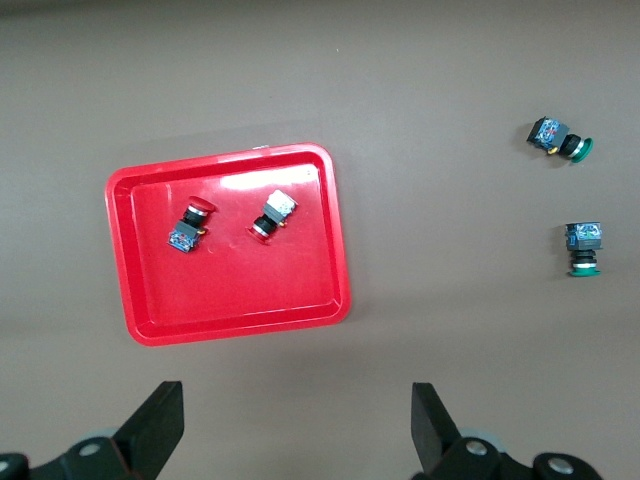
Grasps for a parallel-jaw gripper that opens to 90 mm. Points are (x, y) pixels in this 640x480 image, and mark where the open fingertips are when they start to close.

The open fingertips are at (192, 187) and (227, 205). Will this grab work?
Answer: No

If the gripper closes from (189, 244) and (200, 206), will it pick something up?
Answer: No

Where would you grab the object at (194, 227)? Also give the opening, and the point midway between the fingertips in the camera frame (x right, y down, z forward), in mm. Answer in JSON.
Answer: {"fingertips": [[177, 216], [212, 235]], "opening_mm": 58, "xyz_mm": [-189, -27, 572]}

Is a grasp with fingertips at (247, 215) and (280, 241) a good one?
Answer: Yes

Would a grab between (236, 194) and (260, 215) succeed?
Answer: No

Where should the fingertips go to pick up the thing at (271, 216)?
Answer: [[256, 207], [289, 230]]

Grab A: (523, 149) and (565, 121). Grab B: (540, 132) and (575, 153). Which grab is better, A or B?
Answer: A

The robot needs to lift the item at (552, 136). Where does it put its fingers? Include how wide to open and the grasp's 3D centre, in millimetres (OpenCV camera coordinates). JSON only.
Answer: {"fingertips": [[547, 167], [565, 117]], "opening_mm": 76, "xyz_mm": [339, -148, 559]}

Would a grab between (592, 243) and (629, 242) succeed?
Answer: No

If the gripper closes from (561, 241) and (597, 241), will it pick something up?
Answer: Yes

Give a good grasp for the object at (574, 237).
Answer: [[564, 258], [597, 265]]

